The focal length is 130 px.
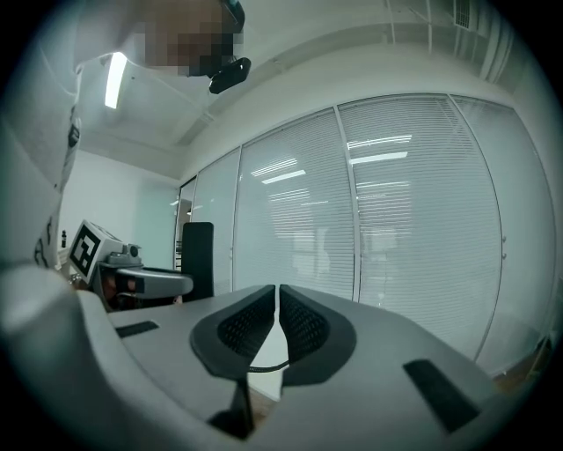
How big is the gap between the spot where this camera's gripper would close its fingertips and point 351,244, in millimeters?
786

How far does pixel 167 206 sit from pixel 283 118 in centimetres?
273.3

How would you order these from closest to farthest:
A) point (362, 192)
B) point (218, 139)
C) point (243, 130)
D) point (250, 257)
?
point (362, 192) < point (250, 257) < point (243, 130) < point (218, 139)

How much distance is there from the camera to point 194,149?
230.5 centimetres

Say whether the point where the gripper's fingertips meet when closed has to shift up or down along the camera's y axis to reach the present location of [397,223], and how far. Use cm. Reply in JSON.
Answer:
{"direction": "up", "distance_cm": 5.0}

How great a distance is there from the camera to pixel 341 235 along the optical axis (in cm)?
79.5

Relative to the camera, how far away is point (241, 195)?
1298mm

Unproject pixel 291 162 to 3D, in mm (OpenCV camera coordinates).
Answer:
(80, -507, 1059)

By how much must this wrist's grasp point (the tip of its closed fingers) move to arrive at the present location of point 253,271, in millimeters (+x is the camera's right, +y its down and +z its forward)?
(-236, 368, 986)

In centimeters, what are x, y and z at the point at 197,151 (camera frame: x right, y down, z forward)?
(-166.5, -139.7, 218.0)

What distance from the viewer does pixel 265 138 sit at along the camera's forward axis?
50.03 inches

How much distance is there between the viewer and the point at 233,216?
1301 millimetres

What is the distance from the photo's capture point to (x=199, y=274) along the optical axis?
157mm

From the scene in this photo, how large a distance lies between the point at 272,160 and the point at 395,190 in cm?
100.8

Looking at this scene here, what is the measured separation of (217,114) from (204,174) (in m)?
1.381

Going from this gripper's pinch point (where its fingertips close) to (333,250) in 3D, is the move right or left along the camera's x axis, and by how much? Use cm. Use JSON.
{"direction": "right", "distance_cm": 33.8}

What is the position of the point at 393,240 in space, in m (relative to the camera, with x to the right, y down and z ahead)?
(0.636, 0.098, 0.624)

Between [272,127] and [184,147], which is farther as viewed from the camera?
[184,147]

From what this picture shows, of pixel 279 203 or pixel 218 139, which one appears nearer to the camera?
pixel 279 203

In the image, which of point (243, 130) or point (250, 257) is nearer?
point (250, 257)

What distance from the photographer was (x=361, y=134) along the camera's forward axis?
0.776 metres

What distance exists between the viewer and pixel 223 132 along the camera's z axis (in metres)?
1.738

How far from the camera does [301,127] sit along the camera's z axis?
1059 millimetres

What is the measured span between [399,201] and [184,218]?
3.313 meters

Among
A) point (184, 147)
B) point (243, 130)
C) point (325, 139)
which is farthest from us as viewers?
point (184, 147)

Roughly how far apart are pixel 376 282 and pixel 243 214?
1182 mm

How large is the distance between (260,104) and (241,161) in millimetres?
879
